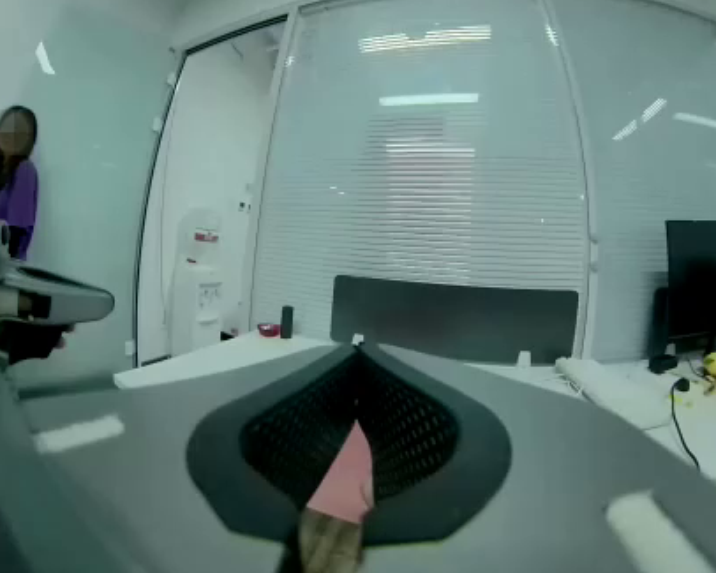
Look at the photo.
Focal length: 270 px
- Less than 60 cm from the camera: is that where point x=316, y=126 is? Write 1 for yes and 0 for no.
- 0
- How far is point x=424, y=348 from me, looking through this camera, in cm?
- Roughly 87.2 cm from the viewpoint.
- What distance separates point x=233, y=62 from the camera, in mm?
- The camera is 1815 mm from point x=233, y=62.
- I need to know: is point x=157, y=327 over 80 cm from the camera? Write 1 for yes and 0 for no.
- 1
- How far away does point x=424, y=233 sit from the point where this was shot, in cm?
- Somewhere near 86.4 cm.
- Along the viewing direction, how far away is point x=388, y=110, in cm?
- I'd estimate 84.2 cm.
